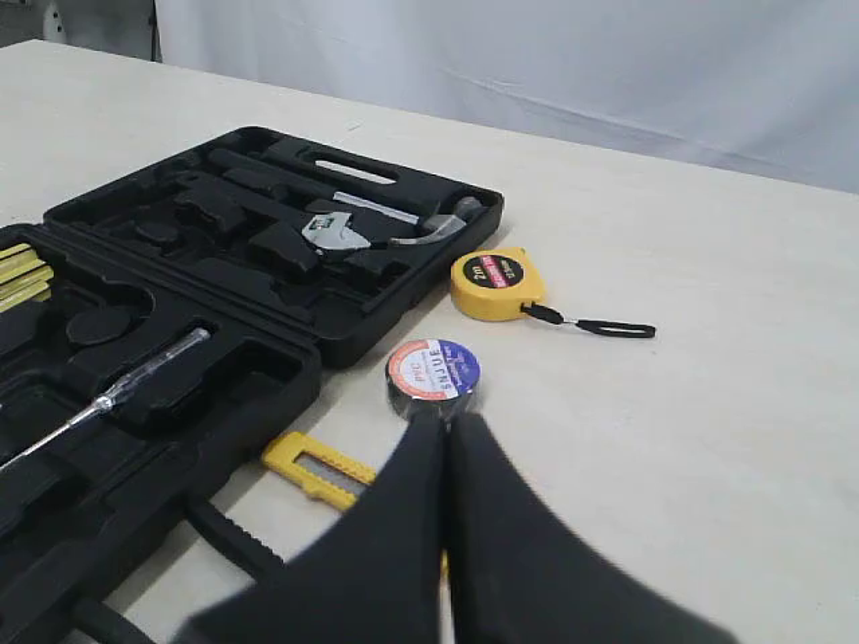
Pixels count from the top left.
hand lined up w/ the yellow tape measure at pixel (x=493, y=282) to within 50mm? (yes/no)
no
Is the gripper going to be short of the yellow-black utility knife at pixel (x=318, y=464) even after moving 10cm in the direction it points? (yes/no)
yes
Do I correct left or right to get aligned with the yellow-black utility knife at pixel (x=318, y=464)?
left
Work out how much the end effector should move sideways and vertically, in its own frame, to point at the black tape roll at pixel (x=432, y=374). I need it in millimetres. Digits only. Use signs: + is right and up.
(4, -99)
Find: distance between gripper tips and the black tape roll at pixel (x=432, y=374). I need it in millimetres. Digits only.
252
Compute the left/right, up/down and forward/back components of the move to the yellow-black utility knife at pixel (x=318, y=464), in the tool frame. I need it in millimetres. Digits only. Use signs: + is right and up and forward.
(-55, -127, 188)
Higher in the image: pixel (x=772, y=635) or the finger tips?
the finger tips
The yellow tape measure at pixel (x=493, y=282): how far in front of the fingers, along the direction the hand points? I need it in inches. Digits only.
12.6
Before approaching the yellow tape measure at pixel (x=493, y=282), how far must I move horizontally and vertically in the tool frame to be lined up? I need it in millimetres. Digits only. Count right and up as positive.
(46, -75)
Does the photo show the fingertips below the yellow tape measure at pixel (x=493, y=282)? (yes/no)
yes
